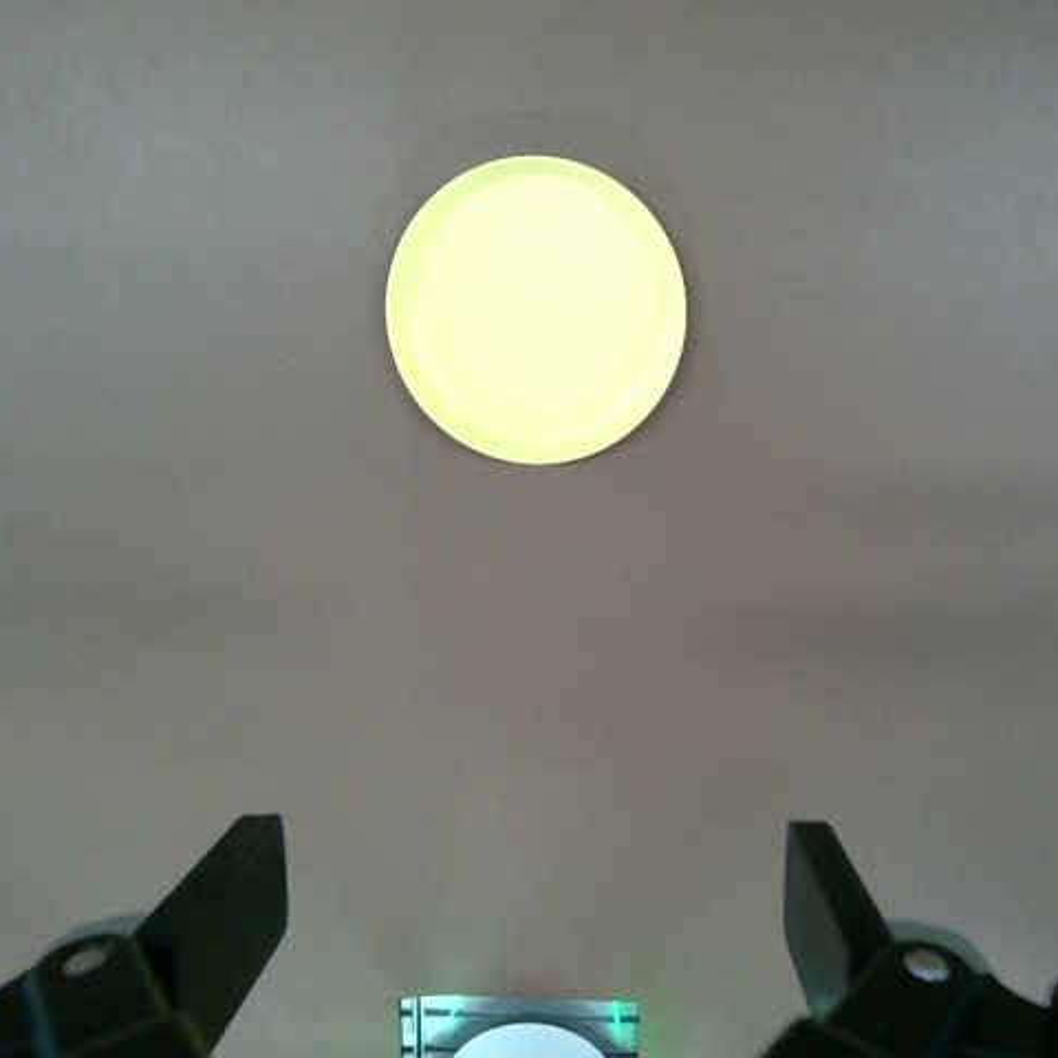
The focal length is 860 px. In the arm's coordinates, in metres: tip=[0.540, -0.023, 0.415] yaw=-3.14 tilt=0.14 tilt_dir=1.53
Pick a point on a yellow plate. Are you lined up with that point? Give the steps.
Yellow plate: pixel (534, 298)
Where the gripper would land: (581, 465)
Error right in the picture ≈ -0.028 m
Error up in the picture ≈ 0.108 m
Picture right, in the arm's axes = (cos(yaw), sin(yaw)) = (cos(-3.14), sin(-3.14)) = (-1.000, -0.002)
Picture up, in the arm's axes = (-sin(yaw), cos(yaw)) = (0.002, -1.000)
Move = error right × picture right + error up × picture up = -0.028 × (-1.000, -0.002) + 0.108 × (0.002, -1.000) = (0.028, -0.108) m
Goal = tip + move = (0.540, -0.023) + (0.028, -0.108) = (0.568, -0.131) m
Distance to move = √(0.028² + (-0.108)²) = 0.112 m
Lined up (within 0.02 m)? 0.112 ≥ 0.02, so no
